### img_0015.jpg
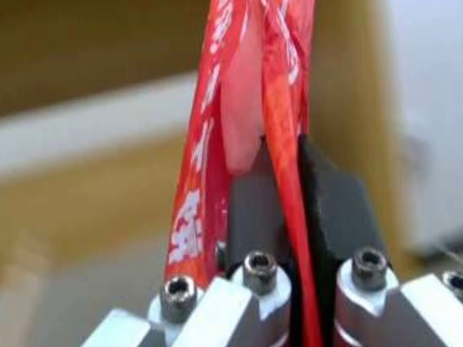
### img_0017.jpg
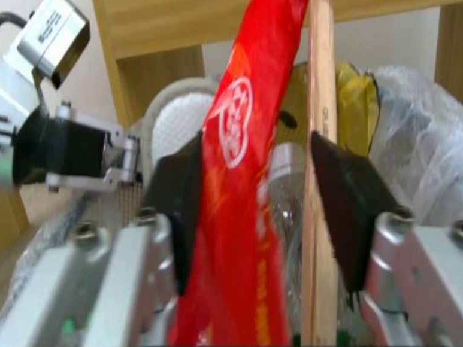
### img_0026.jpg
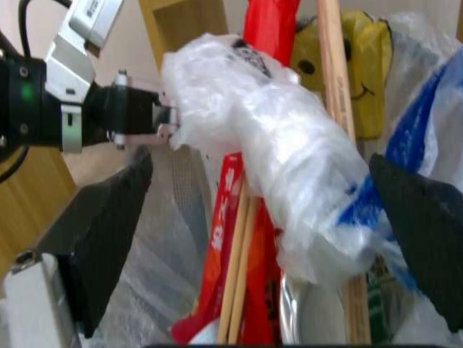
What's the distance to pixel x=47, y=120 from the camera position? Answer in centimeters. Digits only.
16.6
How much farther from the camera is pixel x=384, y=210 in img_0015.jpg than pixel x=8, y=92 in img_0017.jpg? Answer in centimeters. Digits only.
35.5
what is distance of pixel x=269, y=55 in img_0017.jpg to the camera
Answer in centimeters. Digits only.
13.3
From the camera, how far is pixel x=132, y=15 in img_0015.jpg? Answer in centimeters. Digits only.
60.9
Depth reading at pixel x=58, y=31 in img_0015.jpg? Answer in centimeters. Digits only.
59.8
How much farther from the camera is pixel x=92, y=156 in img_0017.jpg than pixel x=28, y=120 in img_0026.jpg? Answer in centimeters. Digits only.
2.7
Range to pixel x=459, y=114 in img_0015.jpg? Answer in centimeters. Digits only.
133.9
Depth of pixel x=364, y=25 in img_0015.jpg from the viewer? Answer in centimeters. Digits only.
50.7
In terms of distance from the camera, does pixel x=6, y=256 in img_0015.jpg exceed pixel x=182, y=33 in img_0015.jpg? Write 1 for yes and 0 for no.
0
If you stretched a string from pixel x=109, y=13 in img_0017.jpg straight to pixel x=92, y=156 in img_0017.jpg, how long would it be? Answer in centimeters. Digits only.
22.4
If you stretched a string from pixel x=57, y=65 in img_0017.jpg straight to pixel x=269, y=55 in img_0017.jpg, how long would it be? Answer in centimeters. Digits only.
13.4
